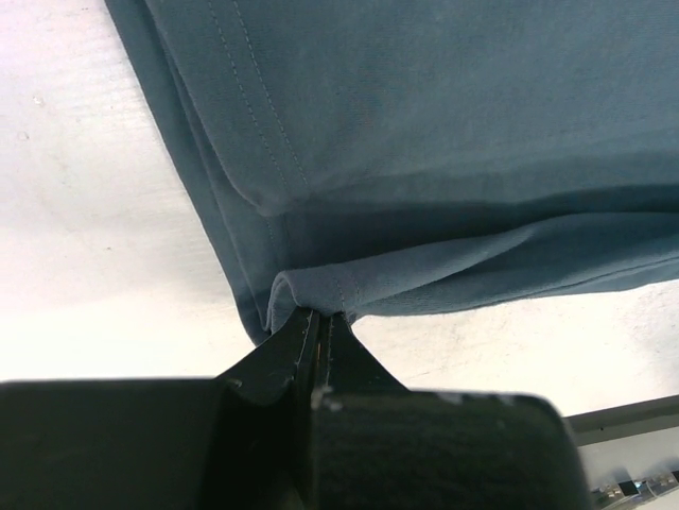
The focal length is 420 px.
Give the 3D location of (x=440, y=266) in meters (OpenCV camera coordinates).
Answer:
(0.046, 0.003, 0.185)

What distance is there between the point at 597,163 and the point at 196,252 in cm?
17.2

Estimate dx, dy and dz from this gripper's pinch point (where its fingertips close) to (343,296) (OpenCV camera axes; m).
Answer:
(0.007, -0.003, 0.006)

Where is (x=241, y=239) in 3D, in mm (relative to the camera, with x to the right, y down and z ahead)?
(-38, -8, 168)

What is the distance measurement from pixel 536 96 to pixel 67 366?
0.254 metres

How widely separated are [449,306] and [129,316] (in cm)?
15.7

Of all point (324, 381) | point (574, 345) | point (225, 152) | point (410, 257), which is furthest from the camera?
point (574, 345)

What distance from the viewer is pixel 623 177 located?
0.595 feet

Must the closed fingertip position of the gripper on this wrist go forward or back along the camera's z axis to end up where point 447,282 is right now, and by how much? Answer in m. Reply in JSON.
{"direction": "forward", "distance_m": 0.053}

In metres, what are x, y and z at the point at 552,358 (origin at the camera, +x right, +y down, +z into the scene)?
(0.165, 0.076, 0.318)

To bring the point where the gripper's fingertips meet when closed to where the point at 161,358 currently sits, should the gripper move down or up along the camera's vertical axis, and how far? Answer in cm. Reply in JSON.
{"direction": "down", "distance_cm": 3.7}

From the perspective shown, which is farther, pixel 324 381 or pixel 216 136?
pixel 216 136

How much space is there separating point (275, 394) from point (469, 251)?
0.468 feet

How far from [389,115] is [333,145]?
0.069ft

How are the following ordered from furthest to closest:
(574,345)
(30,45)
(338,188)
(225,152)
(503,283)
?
(574,345), (503,283), (338,188), (225,152), (30,45)

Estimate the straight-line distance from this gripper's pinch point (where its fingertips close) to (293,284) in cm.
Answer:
1.4

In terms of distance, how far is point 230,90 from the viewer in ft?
0.408

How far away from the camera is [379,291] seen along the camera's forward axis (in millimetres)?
177

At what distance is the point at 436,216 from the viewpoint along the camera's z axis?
0.179m

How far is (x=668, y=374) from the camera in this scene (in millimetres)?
391

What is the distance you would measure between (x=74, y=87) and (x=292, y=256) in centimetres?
9.5

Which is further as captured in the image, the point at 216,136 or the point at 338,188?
the point at 338,188

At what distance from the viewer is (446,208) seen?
0.177 metres

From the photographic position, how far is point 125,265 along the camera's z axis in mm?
173

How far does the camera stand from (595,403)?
1.385ft

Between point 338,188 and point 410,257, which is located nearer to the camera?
point 338,188

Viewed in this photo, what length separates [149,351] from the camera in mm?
223
